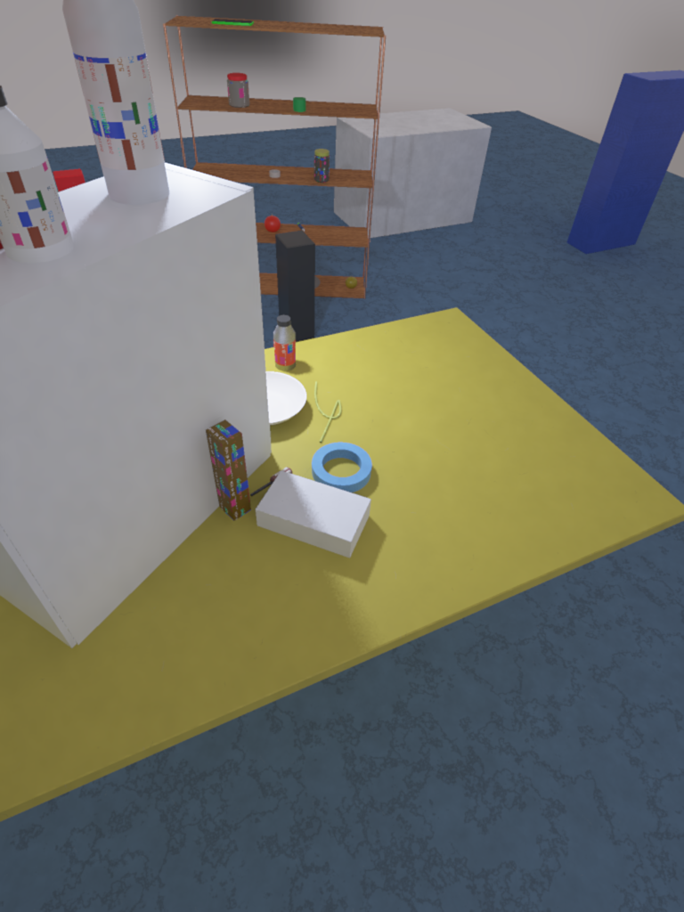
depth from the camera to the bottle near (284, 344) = 49 in
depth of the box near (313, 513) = 37 in
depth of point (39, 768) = 27 in
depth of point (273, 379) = 48 in
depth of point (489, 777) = 50 in
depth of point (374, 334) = 56 in
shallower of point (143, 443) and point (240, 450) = point (143, 443)
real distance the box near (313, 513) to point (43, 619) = 17 in
